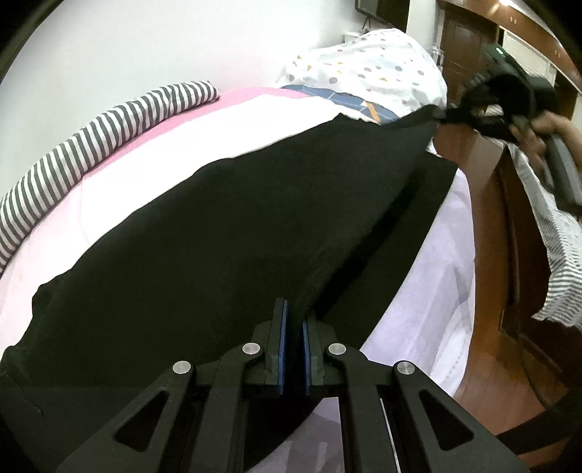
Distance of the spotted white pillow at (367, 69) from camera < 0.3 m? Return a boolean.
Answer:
false
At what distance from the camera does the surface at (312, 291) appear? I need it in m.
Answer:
0.126 m
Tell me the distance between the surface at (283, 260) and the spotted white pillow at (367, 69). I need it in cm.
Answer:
88.1 cm
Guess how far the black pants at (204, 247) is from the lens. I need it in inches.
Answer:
5.9 in
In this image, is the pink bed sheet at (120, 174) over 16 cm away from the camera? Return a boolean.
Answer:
true
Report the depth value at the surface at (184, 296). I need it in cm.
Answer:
12.7 cm
